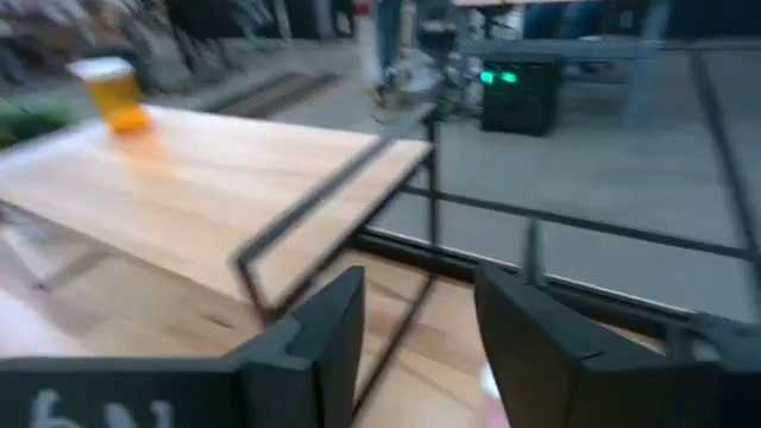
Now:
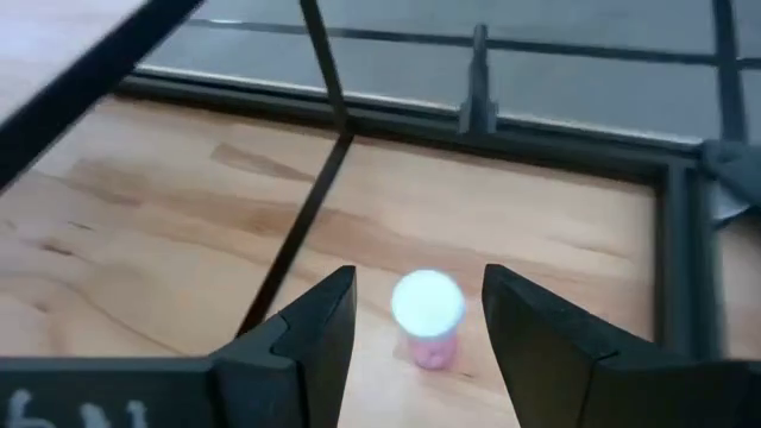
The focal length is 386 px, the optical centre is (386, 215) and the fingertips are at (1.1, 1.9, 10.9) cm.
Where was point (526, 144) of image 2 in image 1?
[563, 296]
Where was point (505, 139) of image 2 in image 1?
[550, 291]
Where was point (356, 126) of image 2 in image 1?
[442, 269]
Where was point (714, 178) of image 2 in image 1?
[699, 336]
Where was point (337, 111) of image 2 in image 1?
[434, 257]
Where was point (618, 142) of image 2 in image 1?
[631, 303]
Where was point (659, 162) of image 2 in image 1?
[660, 320]
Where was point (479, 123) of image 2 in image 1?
[533, 278]
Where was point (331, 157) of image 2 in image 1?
[423, 288]
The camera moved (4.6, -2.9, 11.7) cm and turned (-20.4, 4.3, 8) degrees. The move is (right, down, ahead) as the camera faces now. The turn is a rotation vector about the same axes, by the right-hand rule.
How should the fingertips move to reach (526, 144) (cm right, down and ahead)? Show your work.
Match in image 1: (563, 296)
Lens distortion: small, but the point shifts too little to triangulate reliably
Depth by eye ≈ 24.2 cm
Right of the camera = (x − centre x) × depth ÷ focal length = (526 − 386) × 24.2 ÷ 386 = 8.8 cm
Down from the camera = (y − centre y) × depth ÷ focal length = (144 − 215) × 24.2 ÷ 386 = -4.5 cm
Offset = (right, down, depth) − fingertips = (8.8, -4.5, 24.2) − (1.1, 1.9, 10.9) = (7.7, -6.4, 13.3) cm
If I closed now, would that point be between the fingertips? no
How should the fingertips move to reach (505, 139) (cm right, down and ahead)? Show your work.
Match in image 1: (550, 291)
Lens distortion: small
Without the rotation = (550, 291) rotated by (20.4, -4.3, -8) degrees = (516, 131)
Disparity in x = 516 − 505 = 11 px
Pixels from centre = 516 − 386 = 130 px
Depth = (focal length × move right − pixels from centre × move ahead) ÷ disparity = (386 × 4.6 − 130 × 11.7) ÷ 11 = (1775.6 − 1521) ÷ 11 = 254.6 ÷ 11 = 23.1 cm
Right of the camera = (x − centre x) × depth ÷ focal length = (505 − 386) × 23.1 ÷ 386 = 7.1 cm
Down from the camera = (y − centre y) × depth ÷ focal length = (139 − 215) × 23.1 ÷ 386 = -4.5 cm
Offset = (right, down, depth) − fingertips = (7.1, -4.5, 23.1) − (1.1, 1.9, 10.9) = (6.0, -6.4, 12.2) cm
If I closed now, would that point be between the fingertips? no
